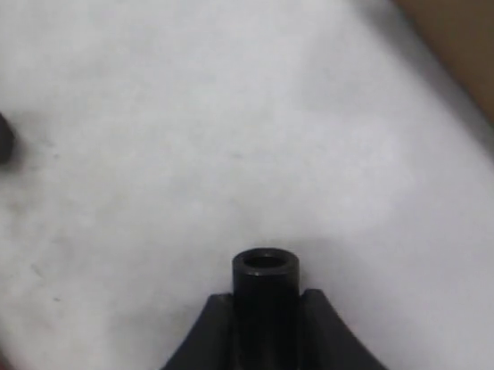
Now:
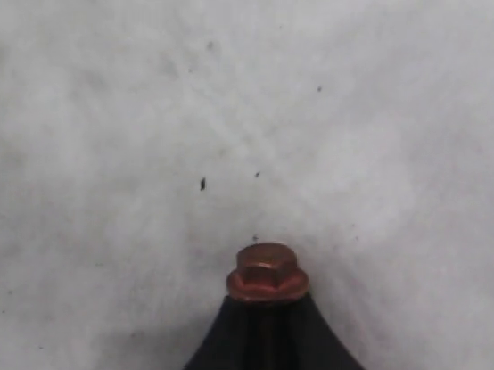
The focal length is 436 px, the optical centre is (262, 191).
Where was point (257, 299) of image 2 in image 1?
moved
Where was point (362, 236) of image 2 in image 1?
[45, 158]
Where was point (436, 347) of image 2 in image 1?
[147, 260]
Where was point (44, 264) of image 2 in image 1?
out of view
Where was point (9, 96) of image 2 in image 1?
out of view
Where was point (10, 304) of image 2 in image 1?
out of view
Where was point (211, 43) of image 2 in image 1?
out of view
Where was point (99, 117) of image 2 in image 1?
out of view
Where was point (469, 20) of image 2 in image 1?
out of view
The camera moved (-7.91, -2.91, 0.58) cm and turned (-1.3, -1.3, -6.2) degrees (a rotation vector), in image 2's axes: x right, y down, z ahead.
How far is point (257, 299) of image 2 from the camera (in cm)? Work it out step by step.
Same point in image 1: it moved, so can't triangulate
Estimated depth: about 9.9 cm
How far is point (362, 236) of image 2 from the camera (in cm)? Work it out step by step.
Same point in image 1: (45, 158)
Lens distortion: small
Without the rotation = (45, 158) rotated by (1.3, 1.3, 6.2) degrees = (62, 126)
Disparity in x = 62 - 362 = -300 px
Pixels from centre = 62 - 262 = -200 px
Depth = (focal length * move right - pixels from centre * move ahead) / disparity = (436 * (-7.91) - (-200) * 0.58) / (-300) = (-3448.76 - (-116)) / (-300) = -3332.76 / (-300) = 11.1 cm
